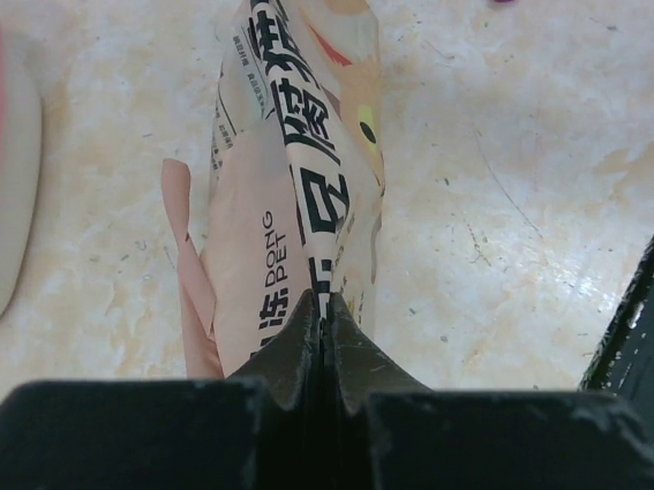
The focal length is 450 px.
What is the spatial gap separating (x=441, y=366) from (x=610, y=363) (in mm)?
105

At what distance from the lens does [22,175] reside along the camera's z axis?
0.33m

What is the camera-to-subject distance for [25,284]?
1.122ft

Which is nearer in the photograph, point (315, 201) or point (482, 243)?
point (315, 201)

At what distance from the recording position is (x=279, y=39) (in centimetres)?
15.5

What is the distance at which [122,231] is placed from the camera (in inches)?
13.49

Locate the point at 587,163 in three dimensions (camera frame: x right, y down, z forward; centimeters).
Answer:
(18.1, -5.7, 31.3)

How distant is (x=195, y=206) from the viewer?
0.34m

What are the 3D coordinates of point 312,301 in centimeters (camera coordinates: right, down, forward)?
(-0.4, 1.7, 13.3)

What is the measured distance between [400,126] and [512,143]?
8.1 centimetres

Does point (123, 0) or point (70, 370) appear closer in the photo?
point (70, 370)

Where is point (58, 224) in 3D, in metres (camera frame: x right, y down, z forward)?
(-0.212, -0.016, 0.350)

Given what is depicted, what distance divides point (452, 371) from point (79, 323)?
0.885ft

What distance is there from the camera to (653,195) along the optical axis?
303 millimetres

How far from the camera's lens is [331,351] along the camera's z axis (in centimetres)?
9.6

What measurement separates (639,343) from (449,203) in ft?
0.48

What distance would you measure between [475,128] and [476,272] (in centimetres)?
10.6

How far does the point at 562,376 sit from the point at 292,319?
24.0 centimetres

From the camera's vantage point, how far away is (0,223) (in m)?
0.30

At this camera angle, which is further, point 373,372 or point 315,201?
point 315,201

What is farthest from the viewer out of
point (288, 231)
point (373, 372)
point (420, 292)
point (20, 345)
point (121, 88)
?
point (121, 88)

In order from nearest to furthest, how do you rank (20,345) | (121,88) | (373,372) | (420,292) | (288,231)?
(373,372)
(288,231)
(420,292)
(20,345)
(121,88)

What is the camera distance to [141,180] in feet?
1.15
